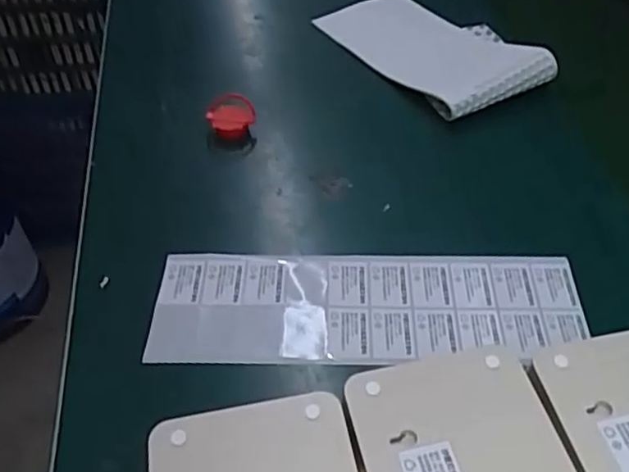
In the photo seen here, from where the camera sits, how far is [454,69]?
30.56 inches

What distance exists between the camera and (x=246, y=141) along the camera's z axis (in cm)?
58.2

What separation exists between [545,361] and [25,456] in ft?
3.25

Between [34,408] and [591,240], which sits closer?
[591,240]

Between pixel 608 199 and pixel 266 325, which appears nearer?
pixel 266 325

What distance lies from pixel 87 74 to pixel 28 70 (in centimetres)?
9.6

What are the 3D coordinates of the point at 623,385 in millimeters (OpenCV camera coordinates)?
(169, 82, 351)

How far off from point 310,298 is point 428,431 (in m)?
0.15

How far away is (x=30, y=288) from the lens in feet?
4.08

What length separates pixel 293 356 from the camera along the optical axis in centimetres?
43.1

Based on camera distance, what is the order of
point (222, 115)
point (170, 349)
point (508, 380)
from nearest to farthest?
point (508, 380), point (170, 349), point (222, 115)

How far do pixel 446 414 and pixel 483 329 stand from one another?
0.371ft

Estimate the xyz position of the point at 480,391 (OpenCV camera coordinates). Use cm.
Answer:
(9.1, 8.5, 35.3)

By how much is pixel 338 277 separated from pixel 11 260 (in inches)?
36.64

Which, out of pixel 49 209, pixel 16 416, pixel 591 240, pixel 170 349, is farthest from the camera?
pixel 49 209

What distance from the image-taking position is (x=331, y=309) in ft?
1.50

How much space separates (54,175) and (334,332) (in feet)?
3.26

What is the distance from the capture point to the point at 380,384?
356 millimetres

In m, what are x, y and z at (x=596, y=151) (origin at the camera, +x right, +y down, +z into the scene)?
(0.259, -0.078, 0.587)

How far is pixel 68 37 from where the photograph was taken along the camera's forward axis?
3.541 ft

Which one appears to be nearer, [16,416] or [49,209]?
[16,416]

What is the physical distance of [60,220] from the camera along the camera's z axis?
4.392ft

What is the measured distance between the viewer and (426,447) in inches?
13.12
